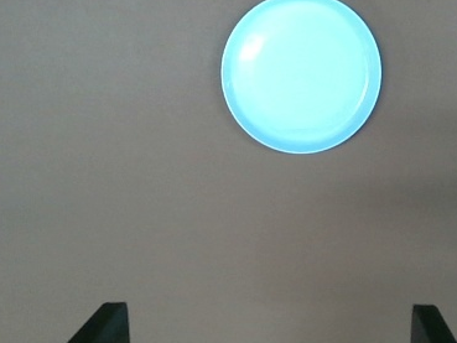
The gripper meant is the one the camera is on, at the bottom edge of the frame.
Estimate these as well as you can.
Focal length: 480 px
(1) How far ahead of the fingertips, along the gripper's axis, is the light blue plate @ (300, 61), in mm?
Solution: 417 mm
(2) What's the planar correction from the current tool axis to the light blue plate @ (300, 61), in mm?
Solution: 10 mm to the right, 131 mm up
